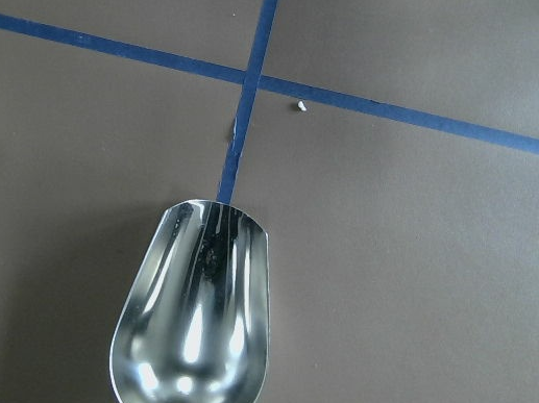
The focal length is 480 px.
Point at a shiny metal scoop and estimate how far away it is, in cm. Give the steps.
Pixel: (190, 341)
Endpoints: (127, 299), (267, 346)
Apparent span = √((267 - 127)² + (346 - 299)²) = 148 px
Physical span ≈ 9.6 cm
Distance = focal length × physical span / apparent span = 480 × 9.6 / 148 = 31.1 cm
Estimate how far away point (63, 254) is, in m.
0.337
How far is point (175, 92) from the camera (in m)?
0.340
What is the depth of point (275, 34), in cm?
34.2
